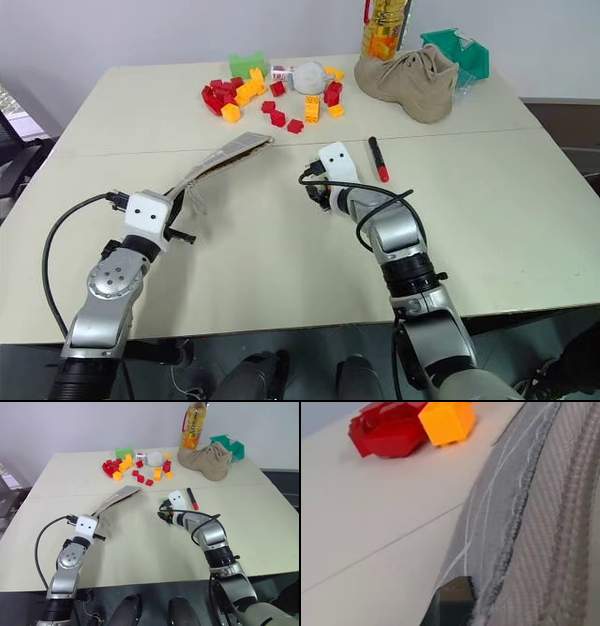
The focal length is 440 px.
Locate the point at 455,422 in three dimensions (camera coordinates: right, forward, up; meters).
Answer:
(0.003, 0.351, 0.071)

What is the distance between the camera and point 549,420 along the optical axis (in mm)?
78

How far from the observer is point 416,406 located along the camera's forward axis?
0.387 meters

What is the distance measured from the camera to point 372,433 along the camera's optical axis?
1.356ft

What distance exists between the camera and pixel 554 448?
7.1 centimetres

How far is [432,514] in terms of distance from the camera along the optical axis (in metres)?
0.284

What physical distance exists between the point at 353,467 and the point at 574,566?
1.271 ft

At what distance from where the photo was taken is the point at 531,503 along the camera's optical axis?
0.067 meters

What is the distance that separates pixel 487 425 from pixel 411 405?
0.077m

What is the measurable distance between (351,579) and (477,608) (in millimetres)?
205

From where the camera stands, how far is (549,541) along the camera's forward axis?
6.2 cm

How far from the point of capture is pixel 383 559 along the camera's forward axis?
0.863 feet

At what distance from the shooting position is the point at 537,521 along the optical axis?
0.211 feet

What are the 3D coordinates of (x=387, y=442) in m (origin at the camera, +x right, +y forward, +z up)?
(-0.055, 0.389, 0.062)

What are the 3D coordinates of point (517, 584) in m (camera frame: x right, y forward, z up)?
(0.009, 0.061, -0.010)

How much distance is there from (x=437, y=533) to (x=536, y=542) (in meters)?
0.199
